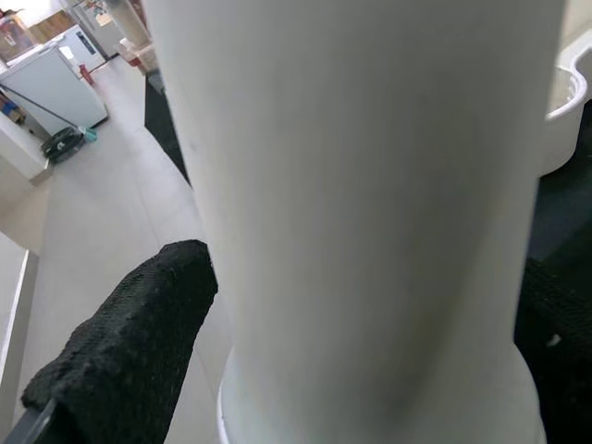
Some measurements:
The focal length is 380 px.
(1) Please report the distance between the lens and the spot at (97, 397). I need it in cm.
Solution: 5.4cm
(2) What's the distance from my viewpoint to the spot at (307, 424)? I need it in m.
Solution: 0.062m
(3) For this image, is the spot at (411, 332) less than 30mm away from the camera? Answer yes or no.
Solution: no
